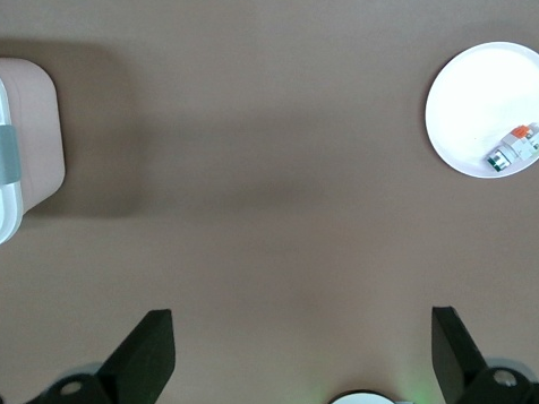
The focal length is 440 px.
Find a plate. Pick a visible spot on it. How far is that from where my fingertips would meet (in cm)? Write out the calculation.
Where the fingertips would meet: pixel (303, 316), depth ≈ 16.4 cm
Plate: pixel (499, 86), depth ≈ 59.3 cm
Ahead = object depth − fingertip depth = 59.3 − 16.4 = 42.9 cm
Right of the fingertips ≈ 23.8 cm
Down from the fingertips ≈ -15.5 cm
Distance = √(ahead² + right² + down²) = √(42.9² + 23.8² + (-15.5)²) = 51.4 cm
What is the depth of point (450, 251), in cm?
65.7
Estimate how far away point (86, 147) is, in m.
0.628
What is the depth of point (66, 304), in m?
0.692
